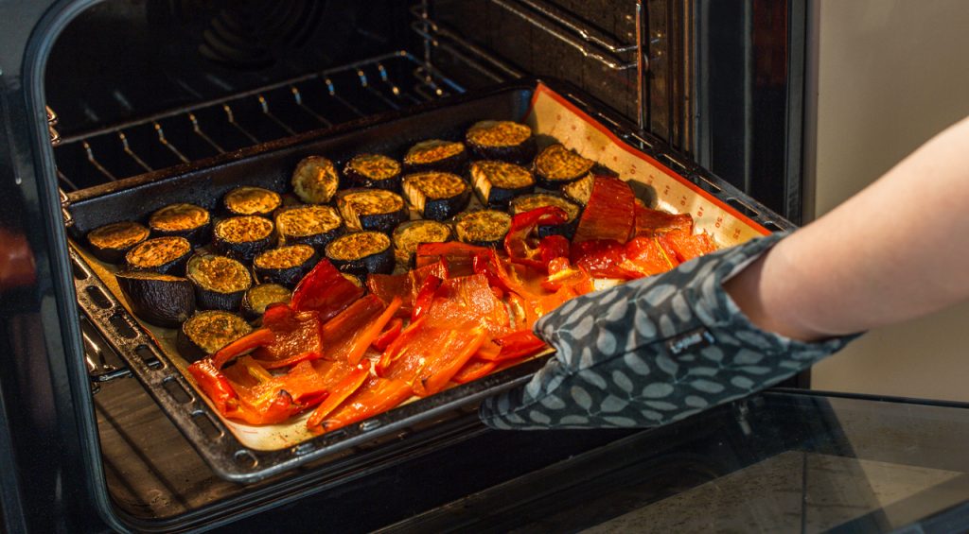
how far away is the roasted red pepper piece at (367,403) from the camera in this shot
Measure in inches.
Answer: 46.8
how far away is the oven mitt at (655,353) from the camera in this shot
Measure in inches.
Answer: 42.0
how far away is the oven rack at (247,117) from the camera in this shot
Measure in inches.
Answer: 63.6
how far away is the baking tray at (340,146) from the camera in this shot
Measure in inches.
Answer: 57.6
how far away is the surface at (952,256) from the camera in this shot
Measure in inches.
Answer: 37.5
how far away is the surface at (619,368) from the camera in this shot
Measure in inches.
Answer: 42.6
